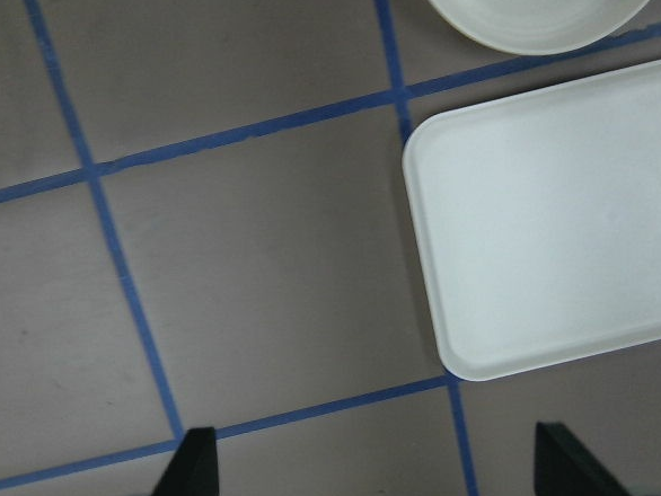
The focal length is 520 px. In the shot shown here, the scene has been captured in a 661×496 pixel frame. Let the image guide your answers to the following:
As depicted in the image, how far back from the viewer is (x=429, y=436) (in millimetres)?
462

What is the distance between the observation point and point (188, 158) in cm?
39.8

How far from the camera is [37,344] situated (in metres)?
0.43

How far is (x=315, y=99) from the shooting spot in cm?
39.0

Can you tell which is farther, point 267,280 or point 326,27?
point 267,280

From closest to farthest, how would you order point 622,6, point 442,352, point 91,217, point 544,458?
point 544,458
point 622,6
point 91,217
point 442,352

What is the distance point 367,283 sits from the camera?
42.6 centimetres

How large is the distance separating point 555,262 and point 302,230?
8.10 inches

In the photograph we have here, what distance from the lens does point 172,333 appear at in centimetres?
43.1

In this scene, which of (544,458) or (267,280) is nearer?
(544,458)

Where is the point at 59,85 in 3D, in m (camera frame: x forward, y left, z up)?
(0.382, 0.197, 0.119)

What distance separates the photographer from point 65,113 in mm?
387

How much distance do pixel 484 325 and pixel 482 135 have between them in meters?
0.15

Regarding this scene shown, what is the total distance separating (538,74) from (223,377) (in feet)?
1.13

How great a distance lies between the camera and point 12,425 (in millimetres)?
447

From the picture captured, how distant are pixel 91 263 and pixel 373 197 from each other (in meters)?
0.23

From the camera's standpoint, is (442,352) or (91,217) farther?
(442,352)

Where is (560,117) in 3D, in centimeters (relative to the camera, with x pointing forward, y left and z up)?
(39.6, -17.4, 9.9)

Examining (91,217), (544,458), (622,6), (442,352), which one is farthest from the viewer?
(442,352)

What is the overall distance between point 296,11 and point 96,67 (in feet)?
0.49

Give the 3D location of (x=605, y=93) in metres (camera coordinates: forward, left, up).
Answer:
(0.392, -0.206, 0.117)

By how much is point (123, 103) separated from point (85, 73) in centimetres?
3.3

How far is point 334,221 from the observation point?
0.41m
